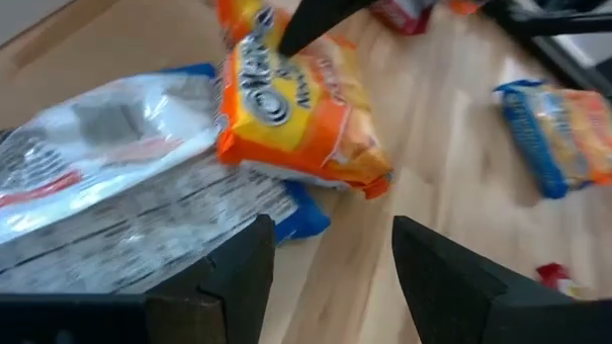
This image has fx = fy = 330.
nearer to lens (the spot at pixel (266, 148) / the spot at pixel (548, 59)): spot at pixel (266, 148)
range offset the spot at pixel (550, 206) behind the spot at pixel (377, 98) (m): 0.071
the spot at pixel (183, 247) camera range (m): 0.125
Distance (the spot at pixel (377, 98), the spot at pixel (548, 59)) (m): 0.394
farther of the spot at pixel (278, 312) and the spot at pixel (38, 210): spot at pixel (278, 312)
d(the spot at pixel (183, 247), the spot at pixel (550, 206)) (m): 0.387
